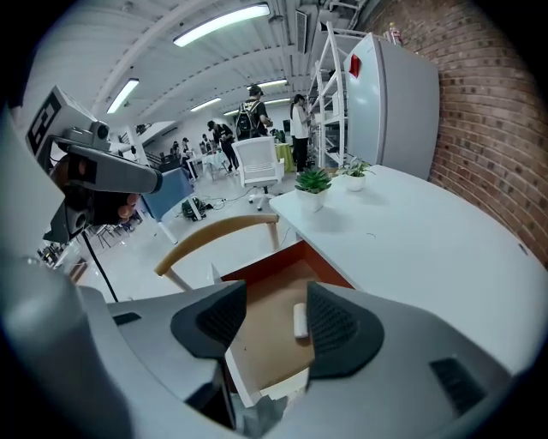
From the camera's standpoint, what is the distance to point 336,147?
57.87 inches

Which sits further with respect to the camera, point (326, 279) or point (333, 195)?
point (326, 279)

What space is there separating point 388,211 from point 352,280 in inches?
7.81

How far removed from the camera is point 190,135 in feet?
12.765

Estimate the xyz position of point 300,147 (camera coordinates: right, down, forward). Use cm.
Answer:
(51.6, -147.1, 249.8)

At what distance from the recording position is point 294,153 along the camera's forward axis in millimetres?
2698

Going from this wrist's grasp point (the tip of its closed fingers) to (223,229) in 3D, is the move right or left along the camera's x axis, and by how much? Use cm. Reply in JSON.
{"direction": "left", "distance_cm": 15.2}

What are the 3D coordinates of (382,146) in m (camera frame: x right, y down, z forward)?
(0.635, -0.430, 0.587)

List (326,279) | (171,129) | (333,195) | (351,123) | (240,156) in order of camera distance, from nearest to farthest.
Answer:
(333,195) < (326,279) < (351,123) < (240,156) < (171,129)

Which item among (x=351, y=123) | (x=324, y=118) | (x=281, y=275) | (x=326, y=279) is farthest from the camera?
(x=324, y=118)

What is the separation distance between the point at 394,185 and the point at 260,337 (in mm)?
597

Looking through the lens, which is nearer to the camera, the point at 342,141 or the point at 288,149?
the point at 342,141

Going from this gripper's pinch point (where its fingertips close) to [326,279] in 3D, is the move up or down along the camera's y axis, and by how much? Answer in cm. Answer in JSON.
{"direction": "down", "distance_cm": 12.9}

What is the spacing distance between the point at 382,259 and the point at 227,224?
0.376 metres

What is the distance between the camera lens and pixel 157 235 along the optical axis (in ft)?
5.171

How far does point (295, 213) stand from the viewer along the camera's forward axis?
268 millimetres

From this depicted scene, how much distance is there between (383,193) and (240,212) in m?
1.681

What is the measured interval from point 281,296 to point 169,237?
1612 millimetres

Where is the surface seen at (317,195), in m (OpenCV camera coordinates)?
(0.075, -0.042, 0.231)

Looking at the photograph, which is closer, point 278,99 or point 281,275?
point 281,275

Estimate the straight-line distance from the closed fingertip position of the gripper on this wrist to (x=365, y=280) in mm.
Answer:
122

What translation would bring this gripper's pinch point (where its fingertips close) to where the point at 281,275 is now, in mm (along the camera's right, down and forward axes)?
(23, 141, 306)

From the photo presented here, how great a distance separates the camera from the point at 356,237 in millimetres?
190

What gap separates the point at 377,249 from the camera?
0.540 feet

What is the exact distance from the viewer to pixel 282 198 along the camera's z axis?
33.1 cm

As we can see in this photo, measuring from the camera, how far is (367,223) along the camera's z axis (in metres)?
0.212

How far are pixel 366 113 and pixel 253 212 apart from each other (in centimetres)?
155.9
